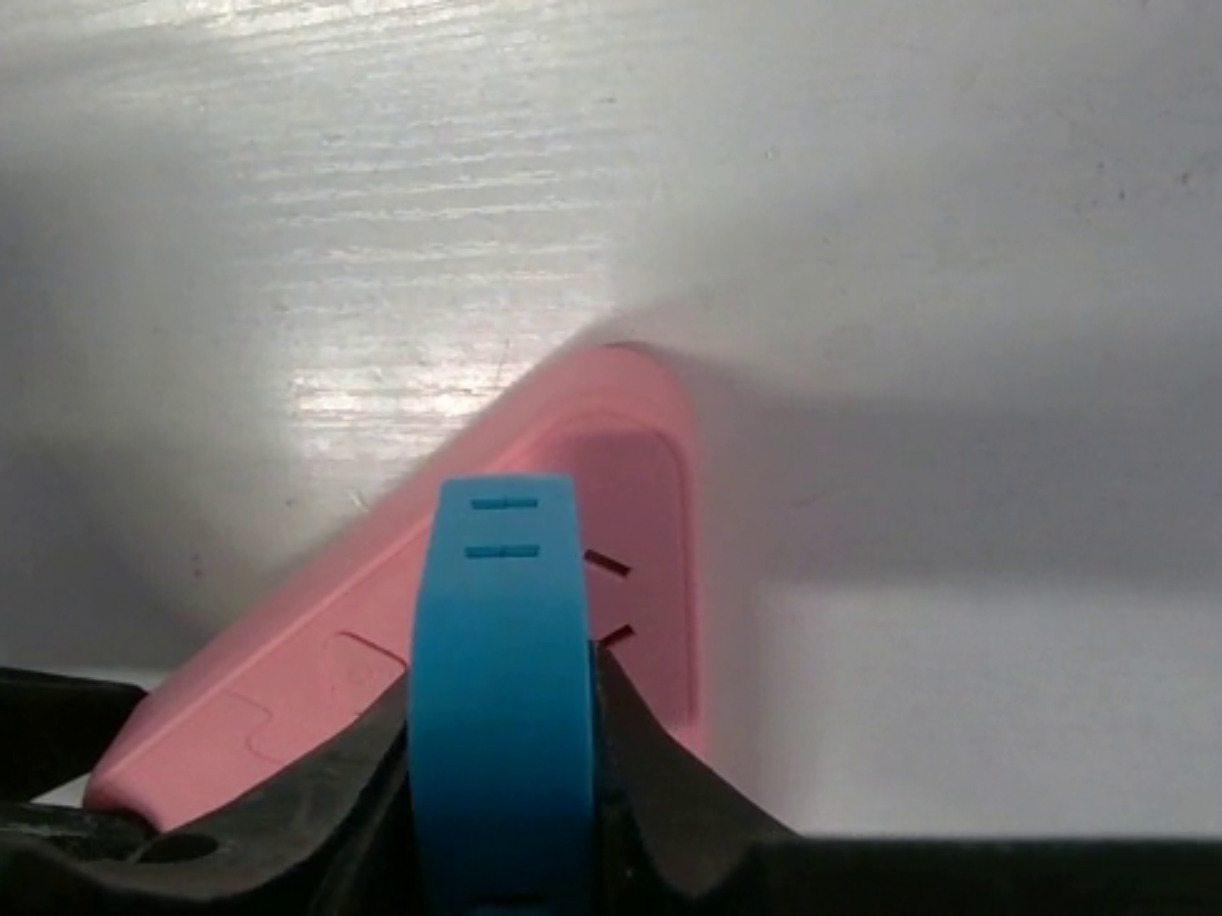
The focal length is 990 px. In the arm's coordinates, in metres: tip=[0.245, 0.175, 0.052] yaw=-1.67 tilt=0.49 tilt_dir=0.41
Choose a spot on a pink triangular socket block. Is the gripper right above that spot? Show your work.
Pink triangular socket block: pixel (598, 417)
Where the gripper would land: (588, 543)
Error right in the picture ~ 0.009 m
Error up in the picture ~ 0.036 m
Picture right, in the arm's axes = (cos(yaw), sin(yaw)) = (cos(-1.67), sin(-1.67)) = (-0.099, -0.995)
Picture up, in the arm's axes = (-sin(yaw), cos(yaw)) = (0.995, -0.099)
Move = error right * picture right + error up * picture up = 0.009 * (-0.099, -0.995) + 0.036 * (0.995, -0.099) = (0.035, -0.013) m
Target = tip + move = (0.245, 0.175) + (0.035, -0.013) = (0.280, 0.162) m
Length of the move = sqrt(0.035**2 + (-0.013)**2) = 0.037 m
Lined up (within 0.02 m)? 0.037 >= 0.02, so no
